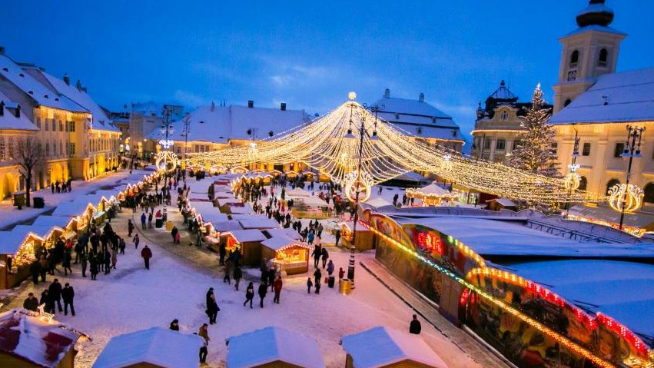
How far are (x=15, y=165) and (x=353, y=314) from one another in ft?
99.8

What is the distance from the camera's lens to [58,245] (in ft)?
57.9

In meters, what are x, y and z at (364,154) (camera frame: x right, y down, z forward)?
(3.29, -2.54, 39.83)

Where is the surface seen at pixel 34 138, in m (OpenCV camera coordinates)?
(-23.80, -3.65, 35.77)

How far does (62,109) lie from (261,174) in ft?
65.5

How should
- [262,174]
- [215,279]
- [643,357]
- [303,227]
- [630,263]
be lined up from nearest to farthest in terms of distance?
[643,357] < [630,263] < [215,279] < [303,227] < [262,174]

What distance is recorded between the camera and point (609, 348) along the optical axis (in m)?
9.45

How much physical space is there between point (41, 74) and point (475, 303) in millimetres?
49246

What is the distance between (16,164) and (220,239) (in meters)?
22.1

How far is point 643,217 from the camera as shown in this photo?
31.4 meters

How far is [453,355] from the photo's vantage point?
13163mm

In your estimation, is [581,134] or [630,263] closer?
[630,263]

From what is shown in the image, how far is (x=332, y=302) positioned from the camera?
54.8 feet

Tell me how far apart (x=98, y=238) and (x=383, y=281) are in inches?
512

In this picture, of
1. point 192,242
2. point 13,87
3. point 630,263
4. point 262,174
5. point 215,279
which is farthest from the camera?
point 262,174

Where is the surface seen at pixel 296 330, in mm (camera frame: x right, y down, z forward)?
(-970, 4584, 13724)

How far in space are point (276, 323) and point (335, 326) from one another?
1.93m

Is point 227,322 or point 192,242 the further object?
point 192,242

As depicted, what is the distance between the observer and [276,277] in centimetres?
1710

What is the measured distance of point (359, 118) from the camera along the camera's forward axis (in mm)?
23848

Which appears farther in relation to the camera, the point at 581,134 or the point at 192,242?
the point at 581,134

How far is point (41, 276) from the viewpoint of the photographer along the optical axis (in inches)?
640

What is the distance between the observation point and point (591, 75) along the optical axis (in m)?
45.4
